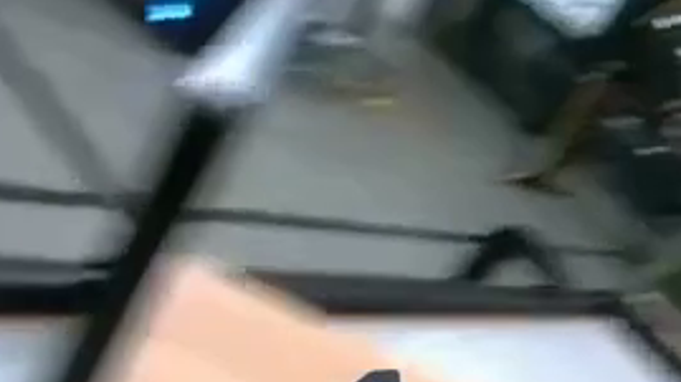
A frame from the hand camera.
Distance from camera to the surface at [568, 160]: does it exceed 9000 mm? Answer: No
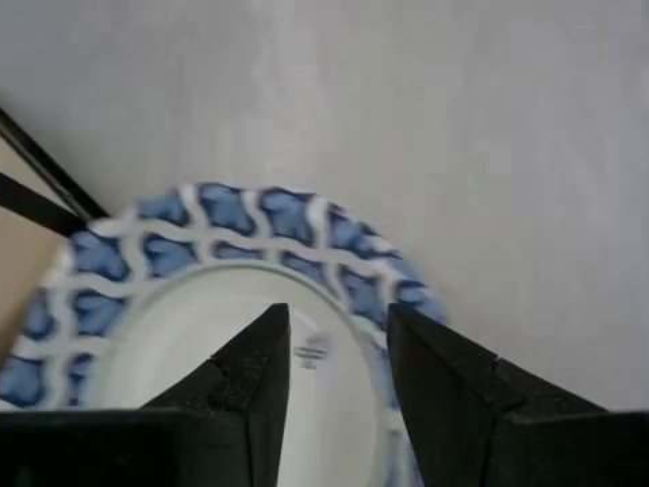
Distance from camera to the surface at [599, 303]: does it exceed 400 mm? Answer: No
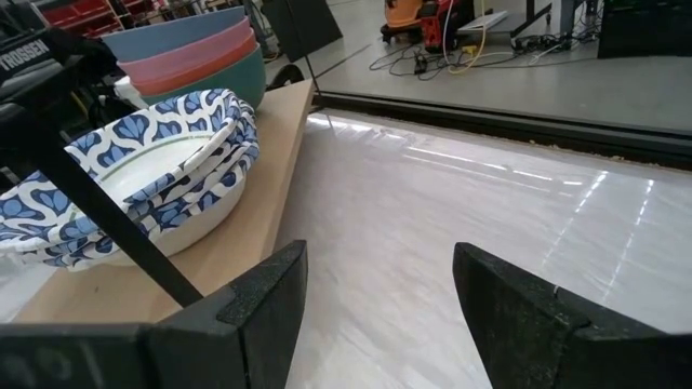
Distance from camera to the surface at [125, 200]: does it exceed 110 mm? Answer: Yes
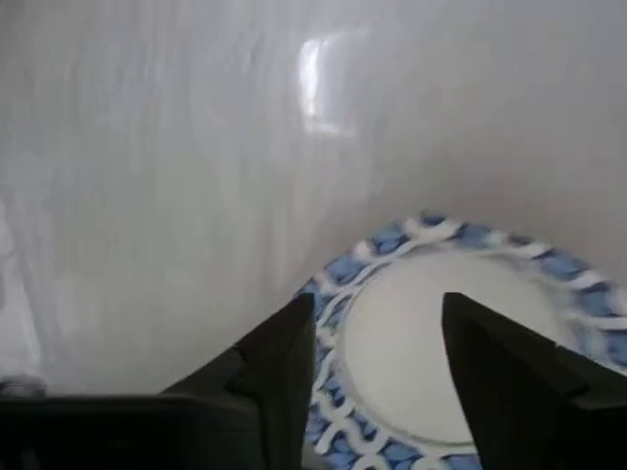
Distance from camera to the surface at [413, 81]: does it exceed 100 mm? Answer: Yes
